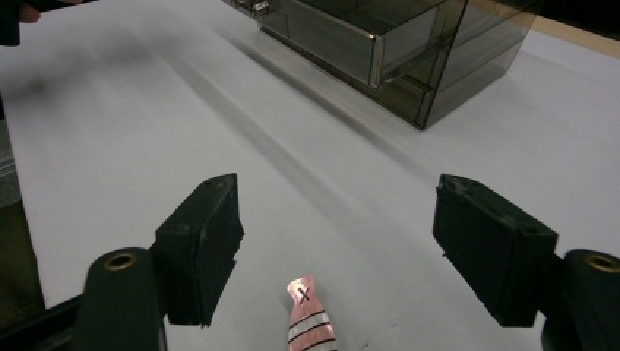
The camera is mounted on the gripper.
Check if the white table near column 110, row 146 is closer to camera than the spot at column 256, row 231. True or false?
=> False
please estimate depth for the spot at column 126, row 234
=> 19.8 centimeters or so.
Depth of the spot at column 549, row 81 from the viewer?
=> Somewhere near 28.9 centimeters.
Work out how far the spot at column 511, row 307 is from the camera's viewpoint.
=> 7.2 centimeters.
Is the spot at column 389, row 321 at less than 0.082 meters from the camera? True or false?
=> False
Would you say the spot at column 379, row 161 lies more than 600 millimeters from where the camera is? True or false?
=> False
